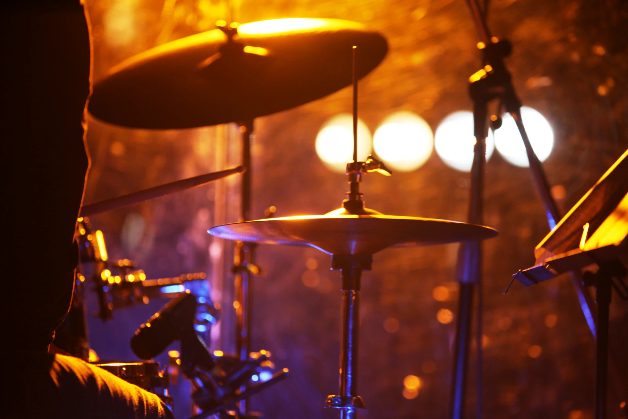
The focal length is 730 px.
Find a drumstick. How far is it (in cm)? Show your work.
Pixel: (156, 192)
Opposite edges: (81, 212), (244, 168)
Size in pixels = sqrt((244 - 81)**2 + (212 - 168)**2) = 169 px
Real size ~ 21.8 cm
Depth = focal length * real size / size in pixels = 730 * 21.8 / 169 = 94.2 cm
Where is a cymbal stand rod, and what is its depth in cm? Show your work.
Pixel: (243, 258)
Opposite edges: (240, 411), (245, 122)
Size in pixels = sqrt((245 - 240)**2 + (411 - 122)**2) = 289 px
Real size ~ 50.7 cm
Depth = focal length * real size / size in pixels = 730 * 50.7 / 289 = 128.1 cm
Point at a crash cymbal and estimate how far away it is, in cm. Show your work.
Pixel: (236, 74)
Opposite edges: (90, 104), (384, 41)
Size in pixels = sqrt((384 - 90)**2 + (104 - 41)**2) = 301 px
Real size ~ 48.2 cm
Depth = focal length * real size / size in pixels = 730 * 48.2 / 301 = 116.9 cm
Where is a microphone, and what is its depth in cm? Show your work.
Pixel: (164, 326)
Opposite edges: (135, 353), (195, 298)
Size in pixels = sqrt((195 - 135)**2 + (353 - 298)**2) = 81 px
Real size ~ 11.0 cm
Depth = focal length * real size / size in pixels = 730 * 11.0 / 81 = 99.1 cm
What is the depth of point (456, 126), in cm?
164.6
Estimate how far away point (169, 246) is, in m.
1.693
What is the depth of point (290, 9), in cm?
175.6
